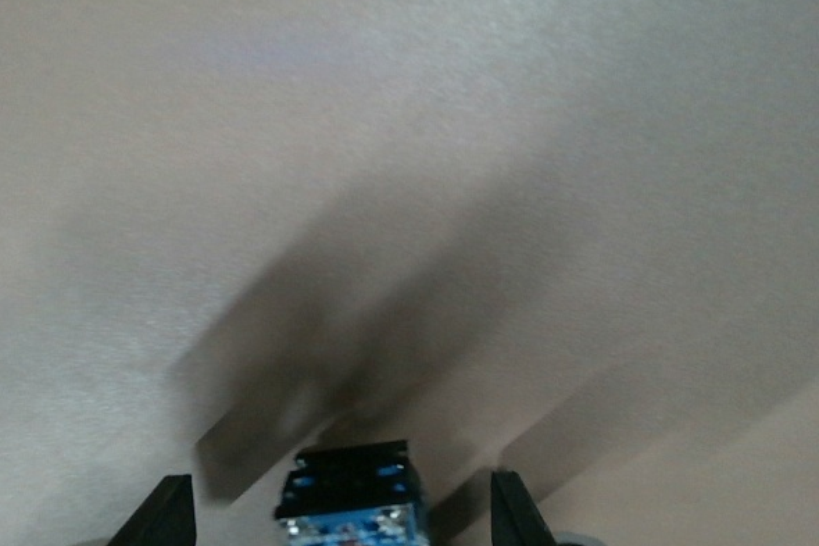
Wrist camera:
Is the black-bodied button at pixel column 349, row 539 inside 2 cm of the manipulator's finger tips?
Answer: No.
